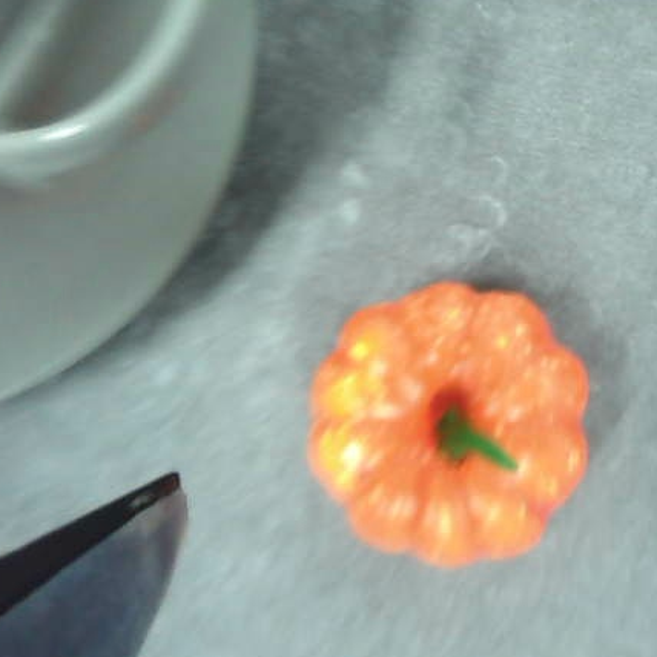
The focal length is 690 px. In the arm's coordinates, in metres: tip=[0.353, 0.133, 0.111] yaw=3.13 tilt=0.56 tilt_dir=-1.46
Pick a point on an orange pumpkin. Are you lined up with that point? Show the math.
Orange pumpkin: pixel (450, 445)
Spot straight below the gripper: (442, 491)
Error right in the picture ≈ 0.002 m
Error up in the picture ≈ 0.011 m
Picture right, in the arm's axes = (cos(yaw), sin(yaw)) = (cos(3.13), sin(3.13)) = (-1.000, 0.012)
Picture up, in the arm's axes = (-sin(yaw), cos(yaw)) = (-0.012, -1.000)
Move = error right × picture right + error up × picture up = 0.002 × (-1.000, 0.012) + 0.011 × (-0.012, -1.000) = (-0.002, -0.011) m
New position = tip + move = (0.353, 0.133) + (-0.002, -0.011) = (0.351, 0.122) m
Distance to move = √((-0.002)² + (-0.011)²) = 0.011 m
Lined up (within 0.02 m)? 0.011 < 0.02, so yes
